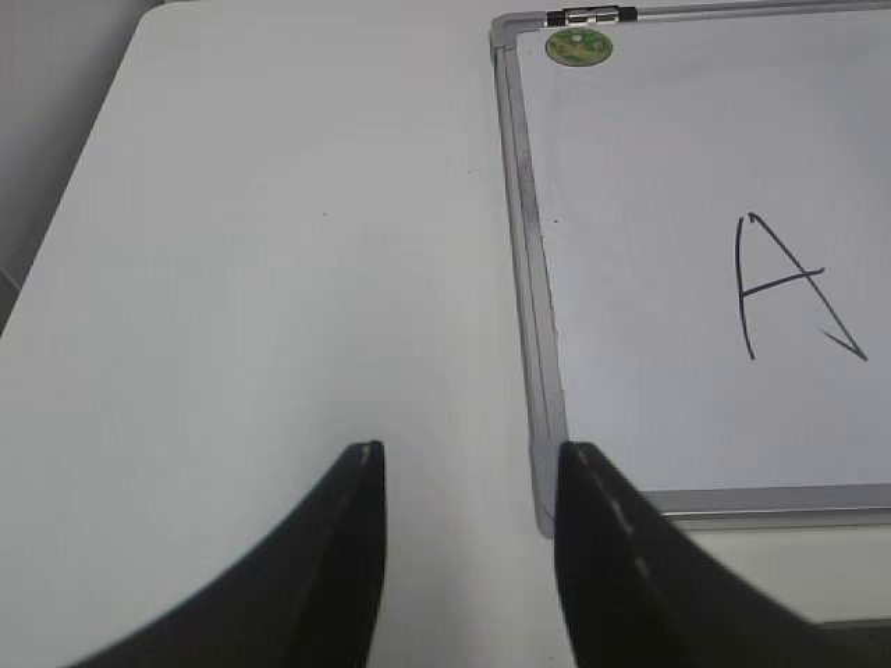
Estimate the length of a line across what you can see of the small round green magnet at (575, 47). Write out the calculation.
Physical size ≈ 5.4 cm
Endpoints: (546, 47), (611, 47)
Size in the image = 611 - 546 = 65 px
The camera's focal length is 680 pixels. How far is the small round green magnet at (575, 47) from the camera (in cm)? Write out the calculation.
Depth = focal length × physical size / size in the image = 680 × 5.4 / 65 = 56.5 cm
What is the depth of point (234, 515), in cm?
35.5
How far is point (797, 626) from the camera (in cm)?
6.8
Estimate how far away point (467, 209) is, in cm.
47.8
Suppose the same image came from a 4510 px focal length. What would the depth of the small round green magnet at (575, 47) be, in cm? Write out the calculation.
Depth = focal length × physical size / size in the image = 4510 × 5.4 / 65 = 374.7 cm
